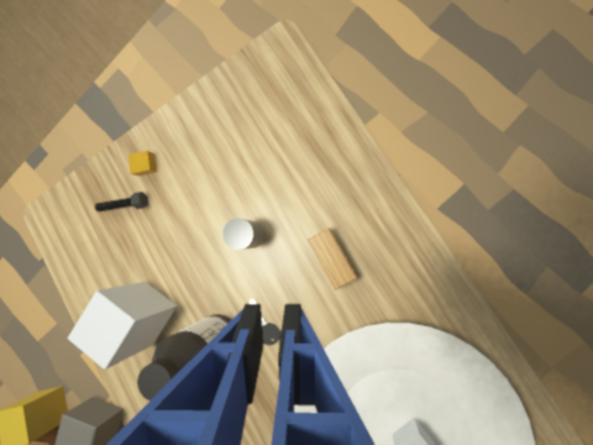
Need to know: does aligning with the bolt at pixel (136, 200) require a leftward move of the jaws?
Yes.

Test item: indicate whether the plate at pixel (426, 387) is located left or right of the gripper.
right

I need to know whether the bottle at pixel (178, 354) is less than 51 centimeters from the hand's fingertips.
Yes.

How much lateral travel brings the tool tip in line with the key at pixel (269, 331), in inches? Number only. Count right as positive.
-1.3

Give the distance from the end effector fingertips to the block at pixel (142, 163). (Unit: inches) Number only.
14.0

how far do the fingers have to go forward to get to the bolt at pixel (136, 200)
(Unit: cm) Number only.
27.7

